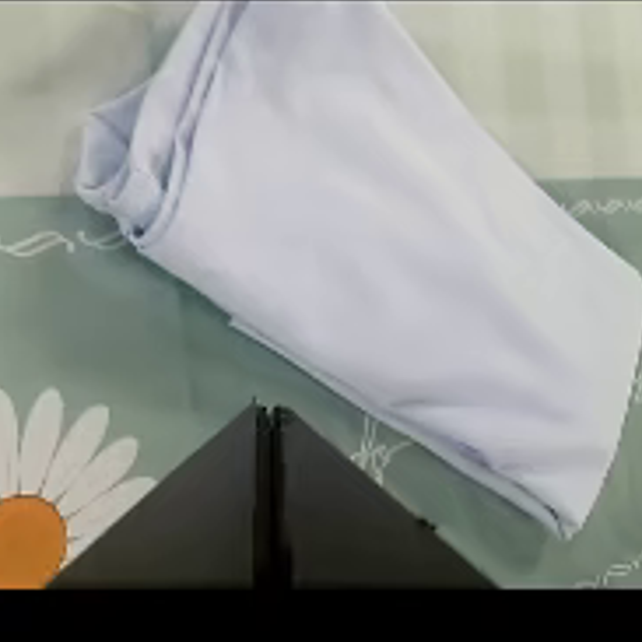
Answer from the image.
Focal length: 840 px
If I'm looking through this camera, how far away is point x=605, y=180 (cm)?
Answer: The camera is 53.9 cm from point x=605, y=180.
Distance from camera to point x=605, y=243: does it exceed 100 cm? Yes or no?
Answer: no
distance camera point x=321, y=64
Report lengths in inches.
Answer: 16.0 in, roughly.
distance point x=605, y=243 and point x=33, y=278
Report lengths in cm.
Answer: 36.2 cm
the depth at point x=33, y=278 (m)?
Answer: I'd say 0.319 m.
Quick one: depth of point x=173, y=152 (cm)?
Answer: Around 35.3 cm.
